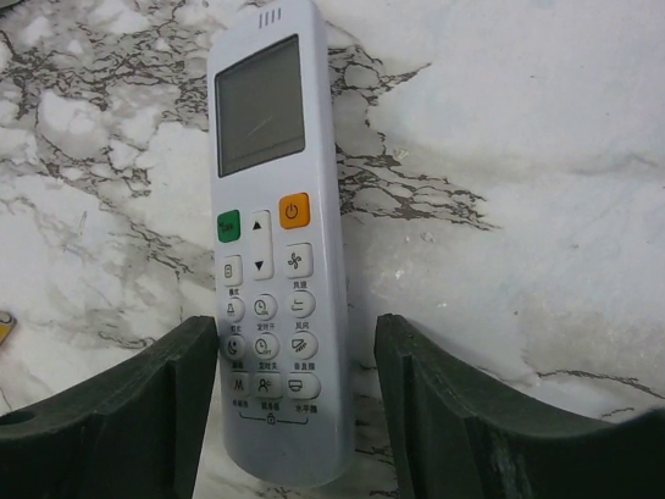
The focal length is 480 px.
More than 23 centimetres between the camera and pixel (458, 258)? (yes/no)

No

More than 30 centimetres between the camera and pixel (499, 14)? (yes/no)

No

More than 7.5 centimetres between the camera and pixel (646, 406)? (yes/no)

Yes

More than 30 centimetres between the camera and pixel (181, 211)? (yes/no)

No

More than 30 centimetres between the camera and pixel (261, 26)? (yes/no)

No

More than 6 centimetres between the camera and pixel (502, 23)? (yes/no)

Yes

